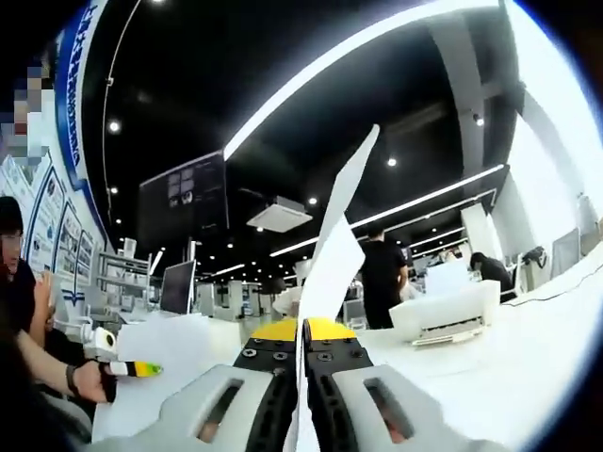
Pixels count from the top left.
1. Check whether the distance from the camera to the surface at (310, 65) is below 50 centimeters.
no
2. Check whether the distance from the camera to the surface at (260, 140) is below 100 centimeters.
no
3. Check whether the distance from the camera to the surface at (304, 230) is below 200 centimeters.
no
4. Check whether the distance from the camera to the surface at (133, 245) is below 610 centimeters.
yes
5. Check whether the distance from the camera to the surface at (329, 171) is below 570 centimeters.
yes
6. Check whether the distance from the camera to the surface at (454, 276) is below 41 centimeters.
no
